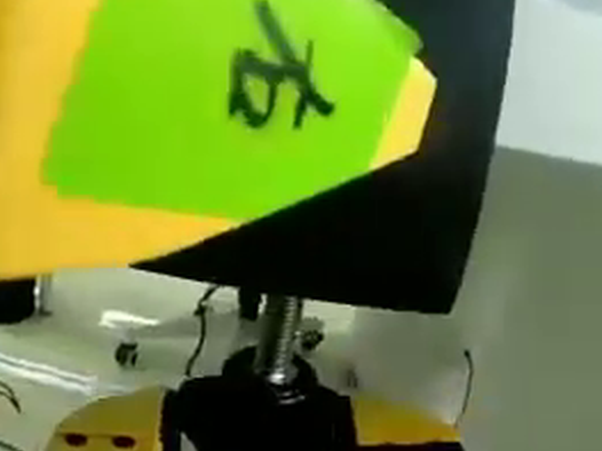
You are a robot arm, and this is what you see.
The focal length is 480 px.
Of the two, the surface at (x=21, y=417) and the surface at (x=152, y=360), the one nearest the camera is the surface at (x=21, y=417).
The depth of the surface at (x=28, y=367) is 104.7 centimetres.
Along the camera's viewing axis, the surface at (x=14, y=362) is 104.1 centimetres out.
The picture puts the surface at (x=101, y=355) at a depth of 119.1 centimetres.
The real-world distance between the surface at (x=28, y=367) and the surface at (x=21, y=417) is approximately 20.4 centimetres.
